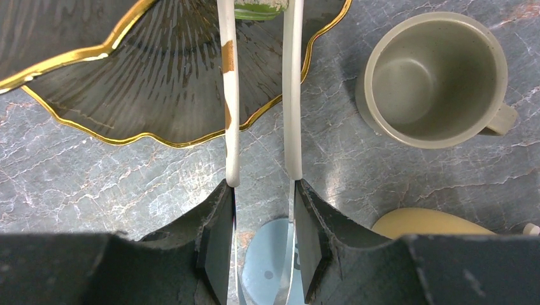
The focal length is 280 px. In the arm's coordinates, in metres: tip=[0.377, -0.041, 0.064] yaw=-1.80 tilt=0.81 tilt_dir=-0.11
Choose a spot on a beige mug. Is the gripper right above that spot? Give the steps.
Beige mug: pixel (432, 82)
Where the gripper would land: (275, 169)
Error right in the image ~ 0.102 m
Error up in the image ~ 0.060 m
Image right, in the arm's axes = (cos(yaw), sin(yaw)) = (cos(-1.80), sin(-1.80)) = (-0.227, -0.974)
Image up, in the arm's axes = (-sin(yaw), cos(yaw)) = (0.974, -0.227)
Move = error right * image right + error up * image up = 0.102 * (-0.227, -0.974) + 0.060 * (0.974, -0.227) = (0.035, -0.113) m
Target = tip + move = (0.377, -0.041) + (0.035, -0.113) = (0.412, -0.154) m
Length of the move = sqrt(0.035**2 + (-0.113)**2) = 0.118 m
Lined up (within 0.02 m)? 0.118 >= 0.02, so no
